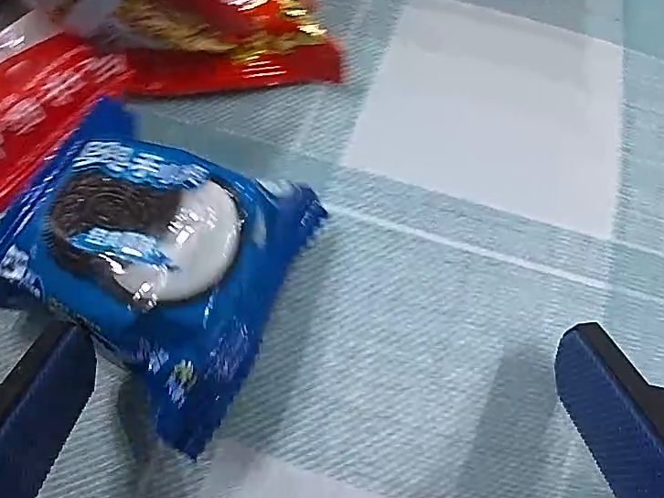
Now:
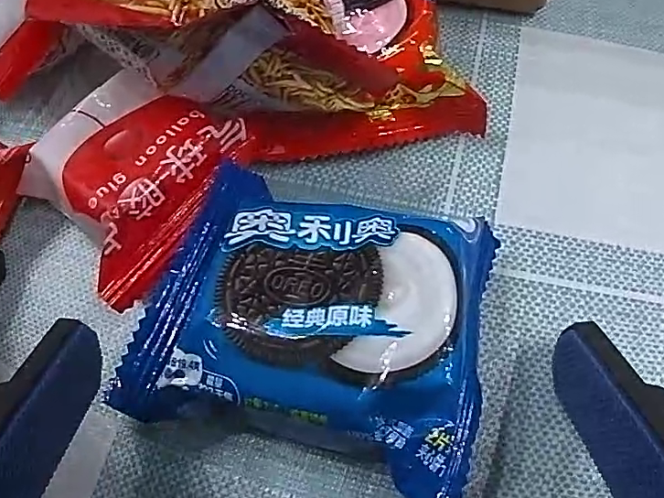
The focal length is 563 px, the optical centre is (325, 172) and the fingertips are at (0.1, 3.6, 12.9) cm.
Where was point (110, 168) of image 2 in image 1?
[4, 91]
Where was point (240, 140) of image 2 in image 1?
[117, 73]
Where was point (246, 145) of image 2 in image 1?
[124, 78]
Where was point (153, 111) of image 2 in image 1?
[50, 45]
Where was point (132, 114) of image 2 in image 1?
[34, 47]
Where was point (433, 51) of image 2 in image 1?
[297, 3]
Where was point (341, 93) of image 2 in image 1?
[202, 35]
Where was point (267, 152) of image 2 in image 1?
[146, 87]
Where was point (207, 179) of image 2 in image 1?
[83, 107]
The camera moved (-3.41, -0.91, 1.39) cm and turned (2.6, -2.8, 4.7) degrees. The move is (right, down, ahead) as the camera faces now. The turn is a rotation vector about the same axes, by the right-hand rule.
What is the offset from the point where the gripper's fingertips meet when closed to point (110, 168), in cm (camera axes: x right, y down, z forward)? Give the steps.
Same point in image 1: (4, 91)
Lens distortion: too large to triangulate
Depth ≈ 13.9 cm
Right of the camera ≈ -5.6 cm
Down from the camera ≈ -0.1 cm
From the fingertips = (right, down, depth) - fingertips = (-5.6, -0.1, 13.9) - (0.1, 3.6, 12.9) = (-5.7, -3.7, 1.0) cm
Would closing now pinch that exact spot? no
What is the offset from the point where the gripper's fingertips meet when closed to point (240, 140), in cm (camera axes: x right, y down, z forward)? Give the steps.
Same point in image 1: (117, 73)
Lens distortion: too large to triangulate
Depth ≈ 14.9 cm
Right of the camera = (x - centre x) · depth / focal length = (240 - 325) · 14.9 / 563 = -2.2 cm
Down from the camera = (y - centre y) · depth / focal length = (140 - 172) · 14.9 / 563 = -0.8 cm
From the fingertips = (right, down, depth) - fingertips = (-2.2, -0.8, 14.9) - (0.1, 3.6, 12.9) = (-2.3, -4.4, 2.0) cm
Would closing now pinch that exact spot? no
